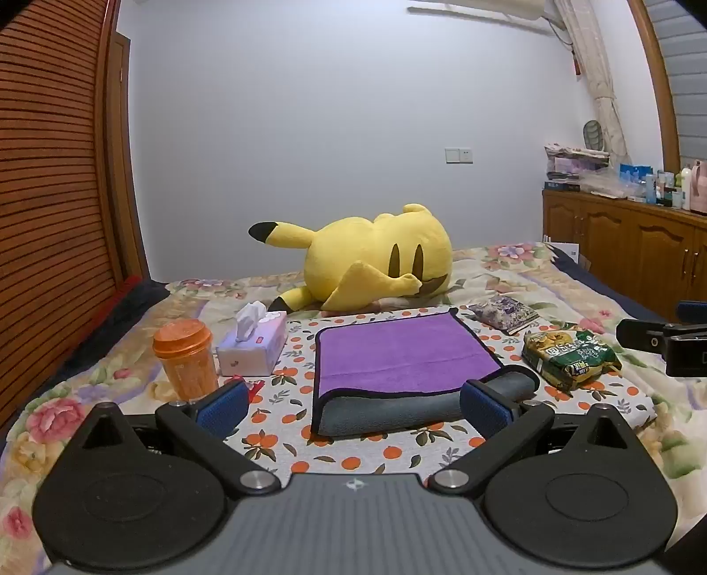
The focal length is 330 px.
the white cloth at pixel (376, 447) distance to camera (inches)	14.2
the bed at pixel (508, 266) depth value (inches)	41.6
